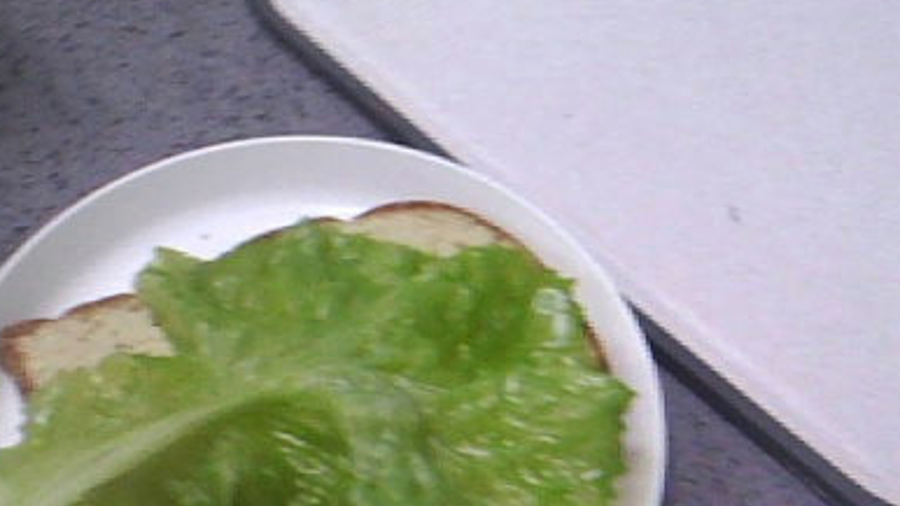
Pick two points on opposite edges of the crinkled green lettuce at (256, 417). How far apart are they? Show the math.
Actual span ~ 13.9 cm
Edges: (26, 421), (622, 411)
Span in pixels = sqrt((622 - 26)**2 + (421 - 411)**2) = 596 px
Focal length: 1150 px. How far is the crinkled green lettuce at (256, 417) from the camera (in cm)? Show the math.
Distance from the camera = focal length * actual span / span in pixels = 1150 * 13.9 / 596 = 26.8 cm
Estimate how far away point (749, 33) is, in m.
0.41
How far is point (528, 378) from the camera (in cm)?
27.3
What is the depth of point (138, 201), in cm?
33.0
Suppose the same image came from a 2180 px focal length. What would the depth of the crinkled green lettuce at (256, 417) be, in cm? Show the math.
Distance from the camera = focal length * actual span / span in pixels = 2180 * 13.9 / 596 = 50.8 cm
